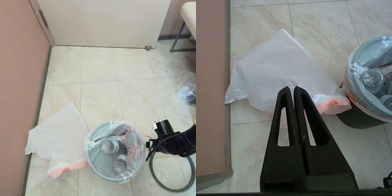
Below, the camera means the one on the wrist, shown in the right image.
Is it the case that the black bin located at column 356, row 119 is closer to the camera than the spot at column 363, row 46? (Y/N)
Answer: N
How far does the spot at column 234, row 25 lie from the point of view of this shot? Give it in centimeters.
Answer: 83.8
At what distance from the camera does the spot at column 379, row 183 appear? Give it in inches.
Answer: 26.0
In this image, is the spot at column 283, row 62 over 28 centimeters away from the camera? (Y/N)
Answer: Y
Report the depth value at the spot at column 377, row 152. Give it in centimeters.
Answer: 69.6
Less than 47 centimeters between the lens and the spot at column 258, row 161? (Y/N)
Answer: N
